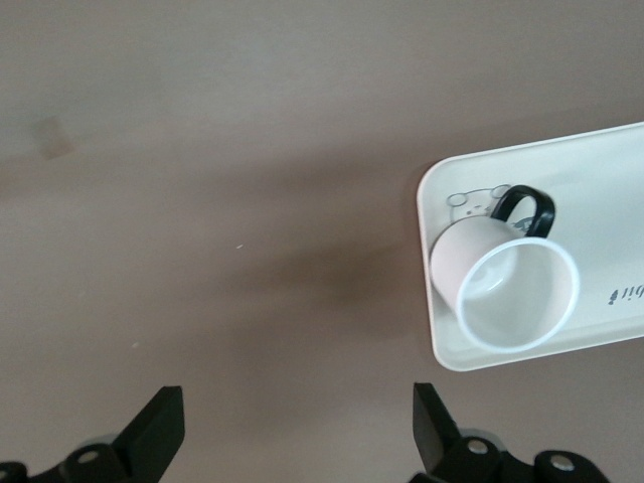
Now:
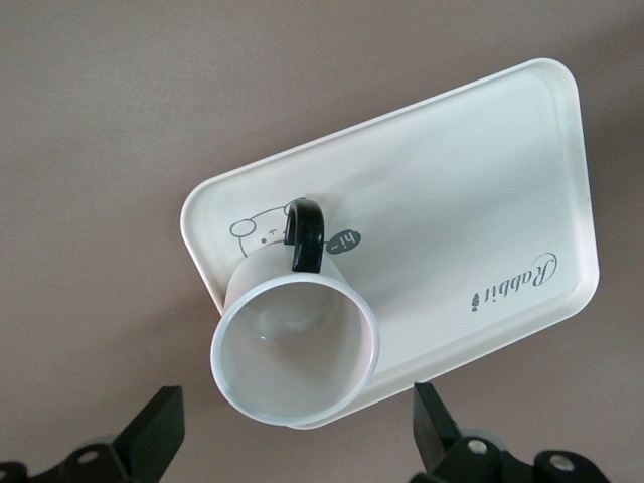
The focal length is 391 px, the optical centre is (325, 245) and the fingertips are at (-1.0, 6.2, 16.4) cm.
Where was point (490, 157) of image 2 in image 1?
out of view
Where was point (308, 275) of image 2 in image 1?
[545, 240]
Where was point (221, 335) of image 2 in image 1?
[473, 272]
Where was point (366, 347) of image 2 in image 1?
[561, 303]
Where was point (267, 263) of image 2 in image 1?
[491, 228]
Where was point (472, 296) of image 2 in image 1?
[612, 291]
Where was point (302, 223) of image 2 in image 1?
[540, 202]
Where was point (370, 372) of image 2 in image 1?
[564, 322]
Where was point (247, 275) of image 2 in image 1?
[476, 233]
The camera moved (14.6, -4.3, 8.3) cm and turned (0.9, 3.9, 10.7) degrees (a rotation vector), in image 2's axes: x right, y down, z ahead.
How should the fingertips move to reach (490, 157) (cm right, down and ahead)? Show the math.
In image 1: out of view, so can't triangulate
Depth ≈ 30.2 cm
Right of the camera ≈ 12.9 cm
Down from the camera ≈ -6.9 cm
Offset = (right, down, depth) - fingertips = (12.9, -6.9, 30.2) - (-1.0, 6.2, 16.4) = (13.9, -13.1, 13.8) cm
Between the fingers? no
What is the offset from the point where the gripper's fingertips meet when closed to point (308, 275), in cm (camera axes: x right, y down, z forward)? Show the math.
In image 1: (545, 240)
Lens distortion: small
With the camera's turn undone = (545, 240) rotated by (-0.9, -3.9, -10.7) degrees = (507, 209)
Parallax in x = 507 - 308 = 199 px
Pixels from centre = 507 - 325 = 182 px
Depth = (focal length · move right - pixels from centre · move ahead) / parallax = (391 · 14.6 - 182 · 8.3) / 199 = (5708.6 - 1510.6) / 199 = 4198 / 199 = 21.1 cm
Right of the camera = (x - centre x) · depth / focal length = (308 - 325) · 21.1 / 391 = -0.9 cm
Down from the camera = (y - centre y) · depth / focal length = (275 - 245) · 21.1 / 391 = 1.6 cm
Offset = (right, down, depth) - fingertips = (-0.9, 1.6, 21.1) - (-1.0, 6.2, 16.4) = (0.1, -4.6, 4.7) cm
Between the fingers? no
